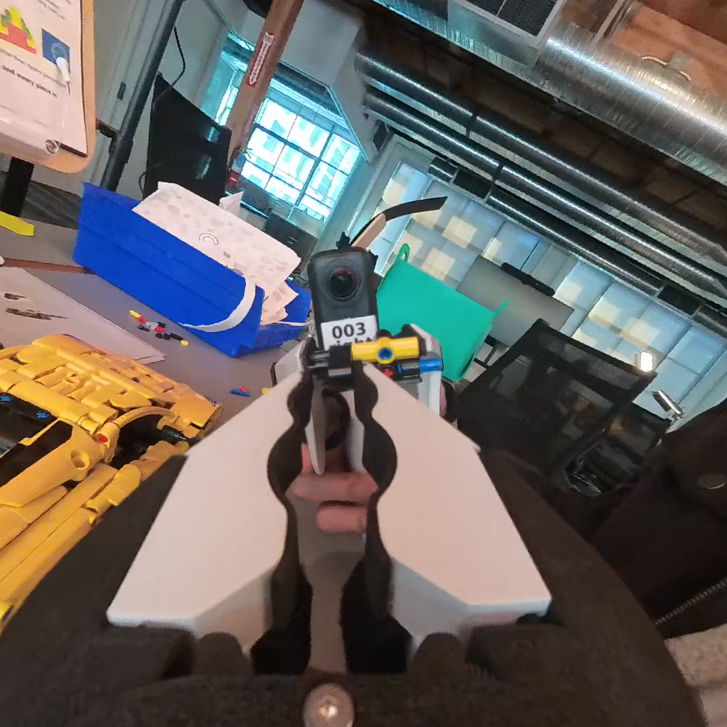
Question: Of the spot at pixel (349,461) and the spot at pixel (0,281), which one is farther from the camera?
Answer: The spot at pixel (0,281).

Question: How far does the spot at pixel (536,111) lie from the point of view of this shot?
Answer: 495.8 centimetres.

Question: Which is closer to the camera if you compare the spot at pixel (720,418) and the spot at pixel (393,362)?
Answer: The spot at pixel (393,362).

Question: If I'm looking through this camera, how far away is the spot at pixel (445,551)?
Answer: 7.1 centimetres.

Question: How far is the spot at pixel (349,461) located from the spot at pixel (536,111)?
Answer: 566.0 centimetres.

Question: Estimate depth: the spot at pixel (18,118).
Answer: 39.9 centimetres.

